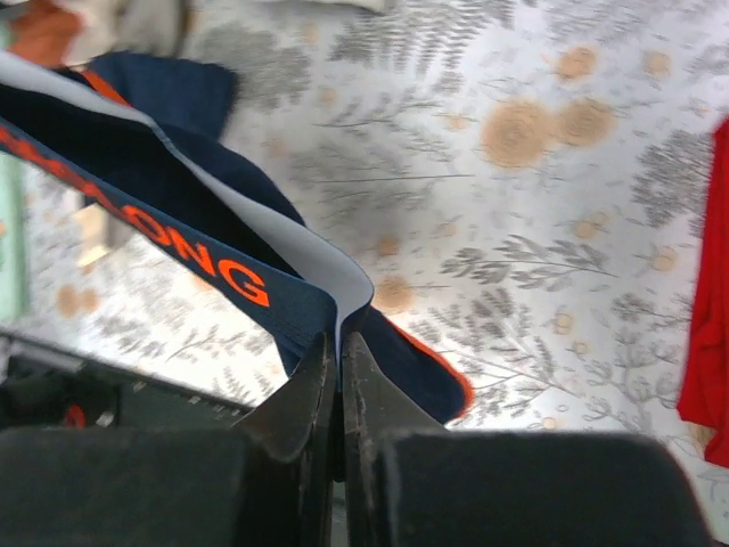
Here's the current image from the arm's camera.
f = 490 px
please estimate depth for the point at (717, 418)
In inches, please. 10.6 inches
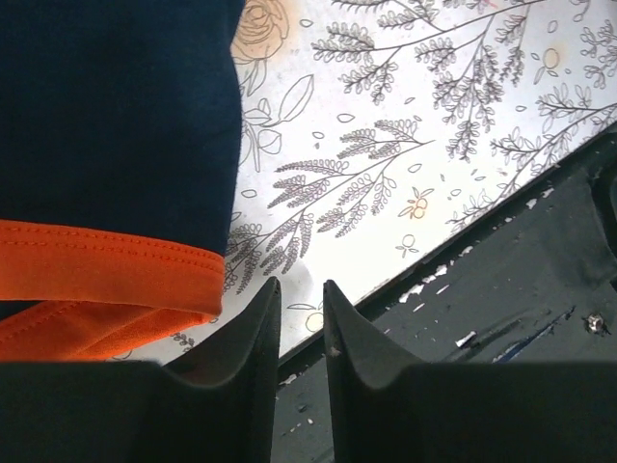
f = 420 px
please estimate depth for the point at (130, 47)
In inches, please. 4.5 inches
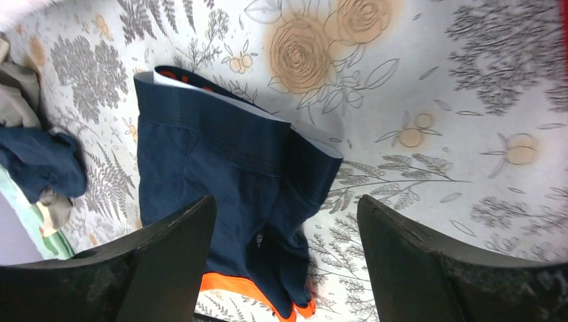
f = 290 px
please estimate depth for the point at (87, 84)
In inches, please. 11.6 inches
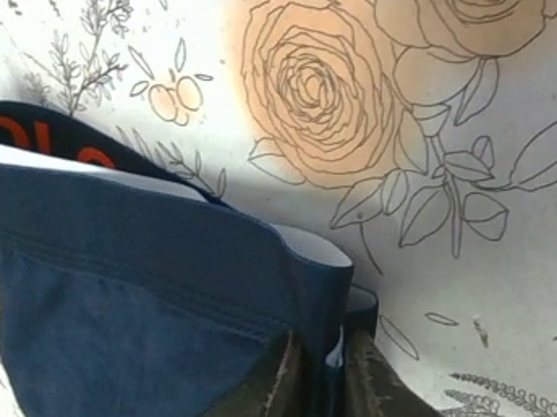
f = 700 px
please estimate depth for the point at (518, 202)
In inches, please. 4.7 inches
